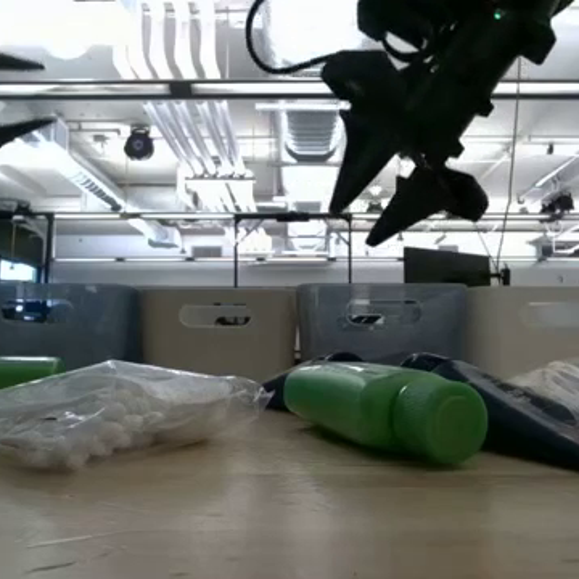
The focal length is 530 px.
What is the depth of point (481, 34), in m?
0.40
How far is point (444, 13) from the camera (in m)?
0.41
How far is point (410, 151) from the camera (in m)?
0.43
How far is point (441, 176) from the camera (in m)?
0.45
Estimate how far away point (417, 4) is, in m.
0.41
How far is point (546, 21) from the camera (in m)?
0.40
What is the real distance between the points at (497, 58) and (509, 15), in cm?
3.2
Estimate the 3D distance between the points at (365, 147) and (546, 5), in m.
0.19
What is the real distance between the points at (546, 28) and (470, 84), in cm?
7.5
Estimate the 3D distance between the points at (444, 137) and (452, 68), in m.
0.05
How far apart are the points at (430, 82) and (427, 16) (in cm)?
5.6
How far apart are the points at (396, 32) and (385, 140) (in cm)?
12.4
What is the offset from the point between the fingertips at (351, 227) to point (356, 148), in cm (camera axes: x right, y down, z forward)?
0.2, -5.8, -2.2
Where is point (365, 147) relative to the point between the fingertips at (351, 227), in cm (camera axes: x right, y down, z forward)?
0.8, -5.8, -2.8
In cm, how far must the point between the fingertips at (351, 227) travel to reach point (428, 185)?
7.5
